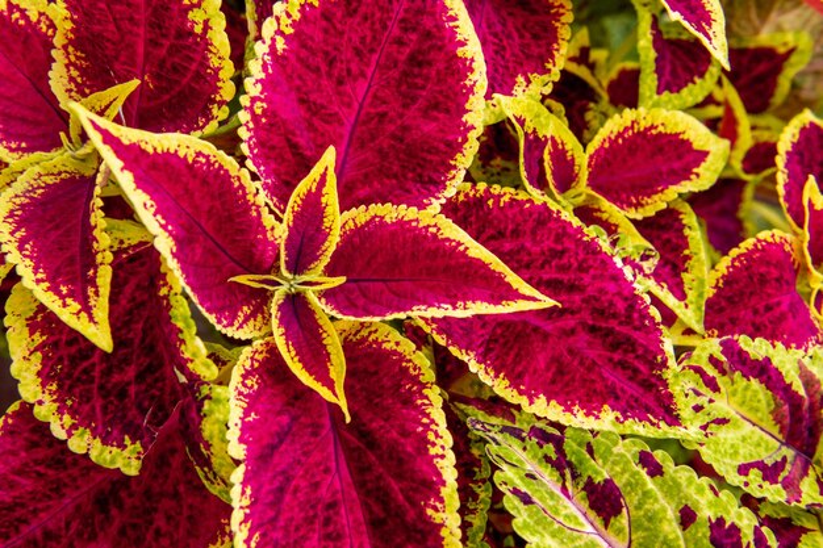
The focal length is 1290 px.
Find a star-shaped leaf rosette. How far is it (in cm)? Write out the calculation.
Location: (300, 252)
Endpoints: (75, 111), (552, 304)
Span in the image = sqrt((552 - 75)**2 + (304 - 111)**2) = 515 px
Physical span ~ 12.0 cm
Depth = focal length * physical span / span in the image = 1290 * 12.0 / 515 = 30.1 cm
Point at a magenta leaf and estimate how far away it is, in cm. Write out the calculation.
Location: (565, 338)
Endpoints: (463, 188), (647, 433)
Span in the image = sqrt((647 - 463)**2 + (433 - 188)**2) = 306 px
Physical span ~ 7.5 cm
Depth = focal length * physical span / span in the image = 1290 * 7.5 / 306 = 31.6 cm
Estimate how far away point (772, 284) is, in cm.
39.4
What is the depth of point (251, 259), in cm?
30.4
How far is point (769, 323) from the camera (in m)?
0.389
